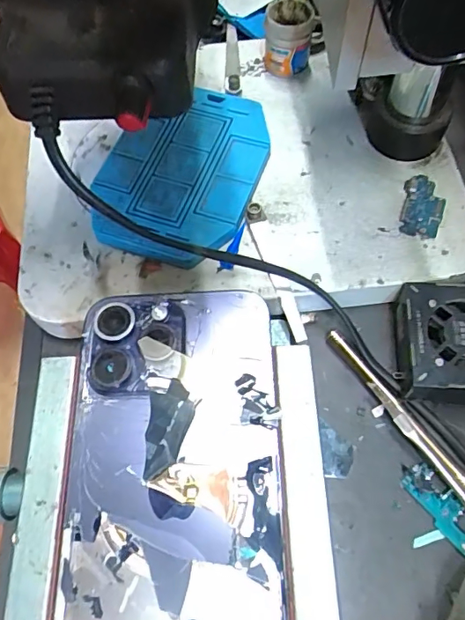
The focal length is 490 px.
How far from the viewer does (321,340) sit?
26.9 cm

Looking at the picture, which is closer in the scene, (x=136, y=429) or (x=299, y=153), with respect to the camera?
(x=136, y=429)

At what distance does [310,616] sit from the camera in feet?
0.505

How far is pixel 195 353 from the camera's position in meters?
0.194

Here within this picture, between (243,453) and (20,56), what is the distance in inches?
6.55

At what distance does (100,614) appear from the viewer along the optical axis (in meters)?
0.159

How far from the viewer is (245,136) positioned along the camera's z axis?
0.947 feet

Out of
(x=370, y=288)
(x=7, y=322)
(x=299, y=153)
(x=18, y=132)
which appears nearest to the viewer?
(x=370, y=288)

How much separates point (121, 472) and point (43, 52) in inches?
6.13

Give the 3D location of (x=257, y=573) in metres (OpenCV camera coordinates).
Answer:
(0.008, 0.087, 0.161)

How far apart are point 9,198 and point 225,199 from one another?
122.7 cm

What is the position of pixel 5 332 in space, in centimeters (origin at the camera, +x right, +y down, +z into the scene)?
(-51.6, 5.1, 111.7)

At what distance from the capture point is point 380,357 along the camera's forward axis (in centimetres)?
26.5

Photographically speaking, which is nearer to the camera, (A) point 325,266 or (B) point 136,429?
(B) point 136,429

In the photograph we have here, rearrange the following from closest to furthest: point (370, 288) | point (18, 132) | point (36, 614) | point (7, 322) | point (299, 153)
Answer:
point (36, 614) < point (370, 288) < point (299, 153) < point (7, 322) < point (18, 132)

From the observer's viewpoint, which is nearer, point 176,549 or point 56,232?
point 176,549

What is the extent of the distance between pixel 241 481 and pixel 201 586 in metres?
0.035

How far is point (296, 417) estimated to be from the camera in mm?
181

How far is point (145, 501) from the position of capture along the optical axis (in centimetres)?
17.3

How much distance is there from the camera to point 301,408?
182 mm

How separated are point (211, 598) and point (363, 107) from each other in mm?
270

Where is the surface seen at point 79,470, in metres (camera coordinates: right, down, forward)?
(-0.056, 0.059, 0.180)

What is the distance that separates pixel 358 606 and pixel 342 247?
0.172 m
